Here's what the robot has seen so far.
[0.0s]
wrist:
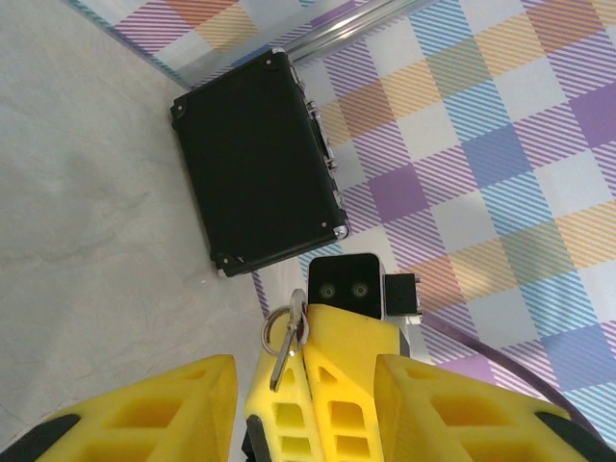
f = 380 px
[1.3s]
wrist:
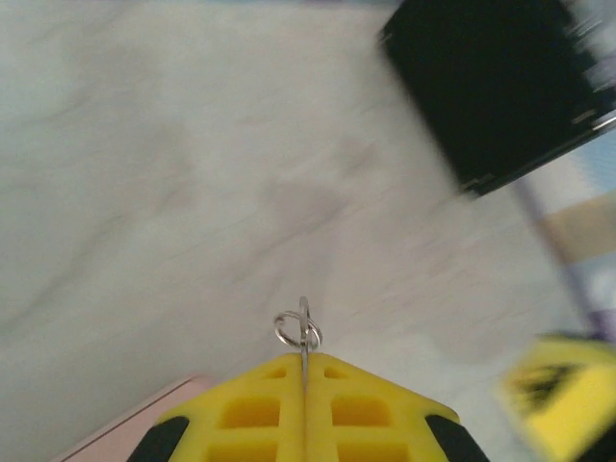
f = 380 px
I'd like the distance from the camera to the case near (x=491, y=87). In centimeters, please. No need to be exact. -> roughly 47 centimeters
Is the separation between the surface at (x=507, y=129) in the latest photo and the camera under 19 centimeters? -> no
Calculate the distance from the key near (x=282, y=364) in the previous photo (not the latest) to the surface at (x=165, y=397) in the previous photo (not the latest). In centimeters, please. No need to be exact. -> roughly 4 centimeters
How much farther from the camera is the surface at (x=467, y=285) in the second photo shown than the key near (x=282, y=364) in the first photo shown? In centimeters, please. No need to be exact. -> 40 centimeters
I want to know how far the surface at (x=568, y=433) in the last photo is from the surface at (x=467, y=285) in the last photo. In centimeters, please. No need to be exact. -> roughly 37 centimeters
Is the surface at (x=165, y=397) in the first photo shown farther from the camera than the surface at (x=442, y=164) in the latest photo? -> no
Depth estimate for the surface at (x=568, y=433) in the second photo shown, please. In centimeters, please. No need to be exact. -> roughly 15 centimeters
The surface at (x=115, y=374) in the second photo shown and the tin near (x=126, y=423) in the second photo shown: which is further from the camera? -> the surface at (x=115, y=374) in the second photo shown
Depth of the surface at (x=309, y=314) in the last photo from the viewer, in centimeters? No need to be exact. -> roughly 40 centimeters
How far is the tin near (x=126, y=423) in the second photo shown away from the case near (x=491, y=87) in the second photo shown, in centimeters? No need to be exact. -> roughly 51 centimeters
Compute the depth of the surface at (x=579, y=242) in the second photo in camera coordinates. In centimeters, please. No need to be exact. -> roughly 62 centimeters
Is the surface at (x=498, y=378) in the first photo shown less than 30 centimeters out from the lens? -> no
